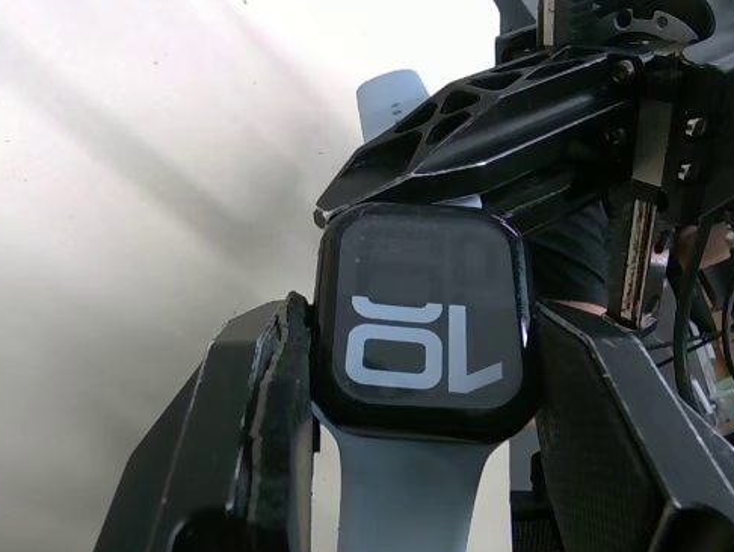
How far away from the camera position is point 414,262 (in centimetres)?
9.6

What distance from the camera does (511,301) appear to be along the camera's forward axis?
9.2cm

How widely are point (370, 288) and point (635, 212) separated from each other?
0.253 feet

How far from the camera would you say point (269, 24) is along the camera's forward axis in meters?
0.279

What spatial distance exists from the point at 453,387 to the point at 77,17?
18.4 cm

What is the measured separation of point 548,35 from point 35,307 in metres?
0.137

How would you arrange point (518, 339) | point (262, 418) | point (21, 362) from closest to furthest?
1. point (262, 418)
2. point (518, 339)
3. point (21, 362)

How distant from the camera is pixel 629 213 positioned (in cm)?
13.8

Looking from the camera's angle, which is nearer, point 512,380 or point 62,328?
point 512,380

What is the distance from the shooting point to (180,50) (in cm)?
22.3

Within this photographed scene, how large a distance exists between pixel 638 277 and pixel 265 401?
11.1cm

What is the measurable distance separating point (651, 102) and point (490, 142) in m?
0.045

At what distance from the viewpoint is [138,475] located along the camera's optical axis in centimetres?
6.0

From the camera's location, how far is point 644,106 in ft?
0.414

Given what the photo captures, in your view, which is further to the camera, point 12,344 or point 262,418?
point 12,344

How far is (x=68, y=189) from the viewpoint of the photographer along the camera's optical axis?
16.1 centimetres

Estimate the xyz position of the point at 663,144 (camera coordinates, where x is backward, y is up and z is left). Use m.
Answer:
(-0.125, 0.028, -0.063)

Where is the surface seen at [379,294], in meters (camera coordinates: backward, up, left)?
(-0.093, -0.003, -0.001)

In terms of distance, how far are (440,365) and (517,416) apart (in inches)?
0.52

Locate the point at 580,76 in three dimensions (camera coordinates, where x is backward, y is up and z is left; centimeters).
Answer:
(-11.8, 4.0, -4.3)

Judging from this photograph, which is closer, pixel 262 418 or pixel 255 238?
pixel 262 418

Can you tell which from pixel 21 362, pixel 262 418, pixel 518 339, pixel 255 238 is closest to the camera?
pixel 262 418

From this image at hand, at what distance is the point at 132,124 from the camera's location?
0.619 ft
